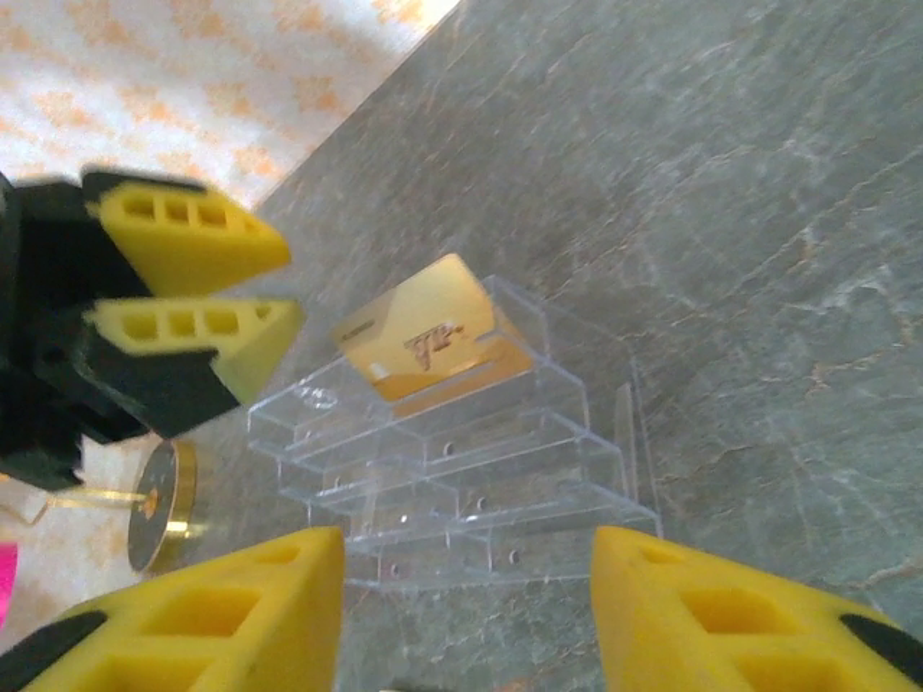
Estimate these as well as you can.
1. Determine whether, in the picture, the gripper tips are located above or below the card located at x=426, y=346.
In the picture, the gripper tips are below the card located at x=426, y=346.
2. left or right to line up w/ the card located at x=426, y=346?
Hmm, left.
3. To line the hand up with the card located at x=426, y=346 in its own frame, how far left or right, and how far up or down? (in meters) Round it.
It's 0.02 m to the left and 0.04 m down.
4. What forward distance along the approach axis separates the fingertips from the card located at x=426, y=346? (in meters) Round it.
About 0.15 m, forward only.
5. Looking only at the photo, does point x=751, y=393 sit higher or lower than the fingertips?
Point x=751, y=393 is higher in the photo.
